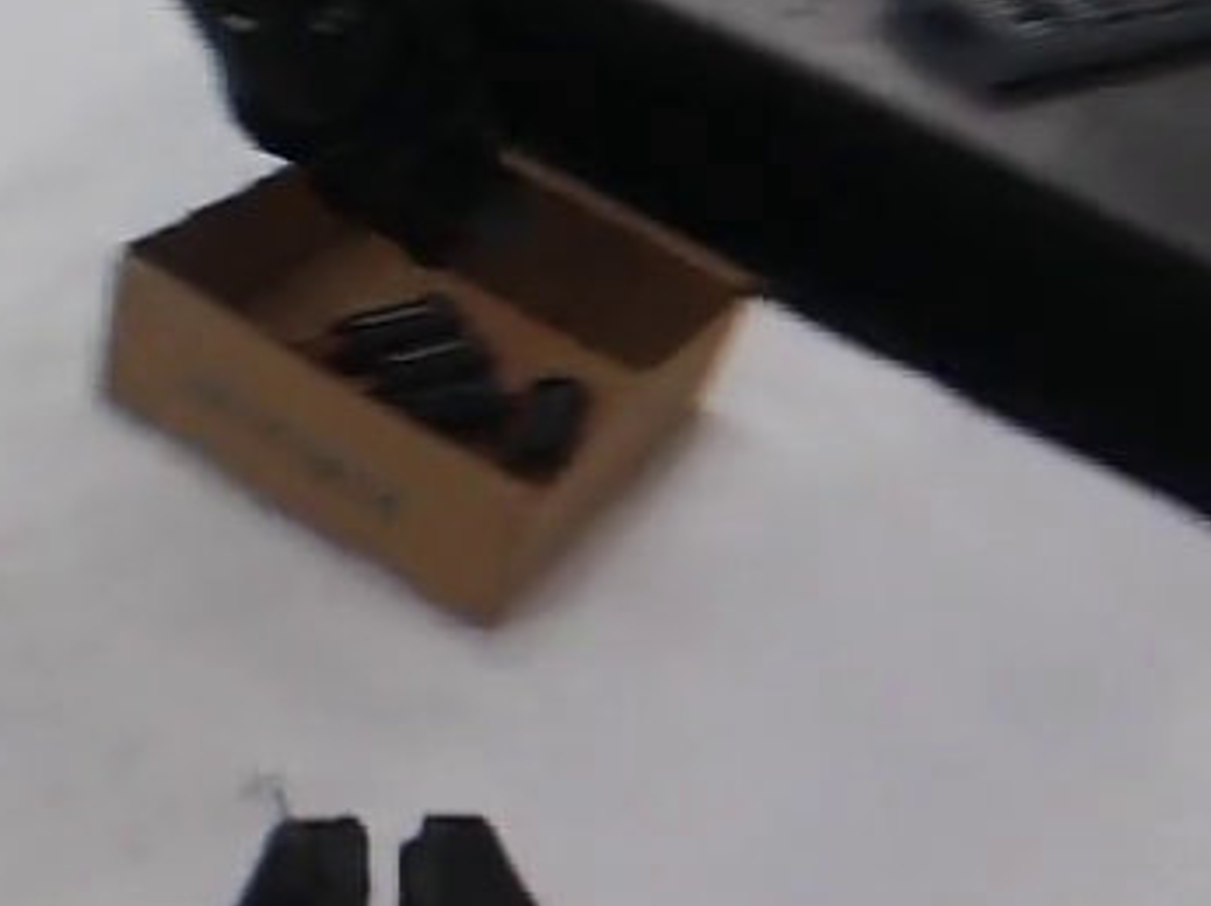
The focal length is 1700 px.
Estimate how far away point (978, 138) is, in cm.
64.7
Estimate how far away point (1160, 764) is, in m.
0.527
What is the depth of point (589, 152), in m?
0.727
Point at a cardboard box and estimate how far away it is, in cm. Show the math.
Pixel: (600, 295)
Opposite edges: (208, 210), (641, 468)
Span in pixels = √((641 − 208)² + (468 − 210)²) = 504 px
True span ≈ 16.2 cm
Distance = focal length × true span ÷ span in pixels = 1700 × 16.2 ÷ 504 = 54.6 cm
